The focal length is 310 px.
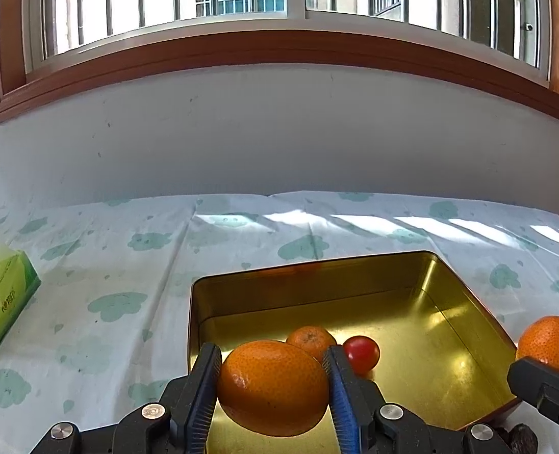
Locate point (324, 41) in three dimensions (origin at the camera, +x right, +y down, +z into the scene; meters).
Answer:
(0.083, -0.348, 0.504)

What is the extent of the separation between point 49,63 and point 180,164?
1.654 ft

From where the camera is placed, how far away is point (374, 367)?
0.747ft

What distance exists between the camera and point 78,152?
59.8 centimetres

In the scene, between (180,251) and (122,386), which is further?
(180,251)

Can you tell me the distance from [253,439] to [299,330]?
88 mm

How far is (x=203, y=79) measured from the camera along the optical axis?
54.8cm

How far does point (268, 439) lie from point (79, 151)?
69.6 centimetres

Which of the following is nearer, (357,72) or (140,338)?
(140,338)

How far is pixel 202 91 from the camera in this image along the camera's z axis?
1.831ft

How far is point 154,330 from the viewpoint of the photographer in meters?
0.260

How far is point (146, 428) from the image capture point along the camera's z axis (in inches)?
2.46

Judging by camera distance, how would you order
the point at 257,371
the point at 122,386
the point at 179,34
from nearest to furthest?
1. the point at 257,371
2. the point at 122,386
3. the point at 179,34

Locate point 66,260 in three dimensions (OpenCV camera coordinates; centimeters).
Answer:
(-29.3, 3.7, 35.9)

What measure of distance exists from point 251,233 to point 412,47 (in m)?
0.476

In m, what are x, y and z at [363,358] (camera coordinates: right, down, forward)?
(0.064, 0.097, 0.214)

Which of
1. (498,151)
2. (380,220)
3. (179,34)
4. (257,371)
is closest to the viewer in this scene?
(257,371)

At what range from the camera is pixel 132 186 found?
0.643m

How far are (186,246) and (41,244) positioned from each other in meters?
0.262

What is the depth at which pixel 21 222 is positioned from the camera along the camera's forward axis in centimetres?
47.3

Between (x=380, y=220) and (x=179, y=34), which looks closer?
(x=380, y=220)

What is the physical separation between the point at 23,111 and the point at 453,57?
3.118 feet

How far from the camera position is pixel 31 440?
14.3 centimetres
